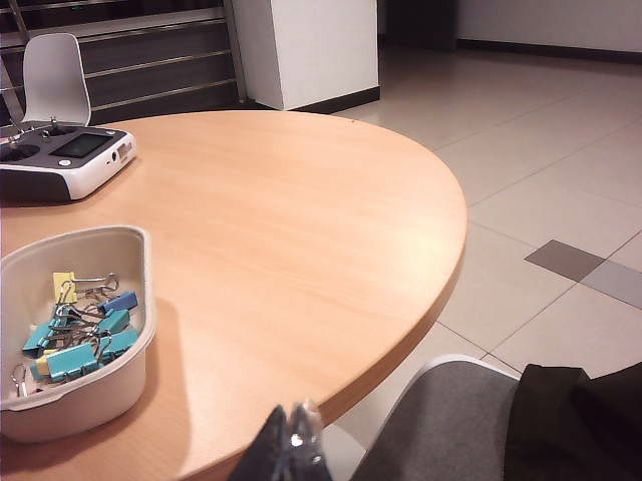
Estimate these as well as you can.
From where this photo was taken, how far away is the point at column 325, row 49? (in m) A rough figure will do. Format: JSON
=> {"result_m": 3.4}
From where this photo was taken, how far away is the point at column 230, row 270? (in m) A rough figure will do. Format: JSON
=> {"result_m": 0.4}
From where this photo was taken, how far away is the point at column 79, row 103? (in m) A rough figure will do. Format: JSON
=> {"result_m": 2.0}
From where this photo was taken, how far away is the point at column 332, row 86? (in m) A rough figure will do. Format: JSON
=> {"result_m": 3.5}
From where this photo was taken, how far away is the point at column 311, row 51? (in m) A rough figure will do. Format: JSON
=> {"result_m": 3.3}
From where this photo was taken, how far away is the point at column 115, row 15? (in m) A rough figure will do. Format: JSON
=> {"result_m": 2.9}
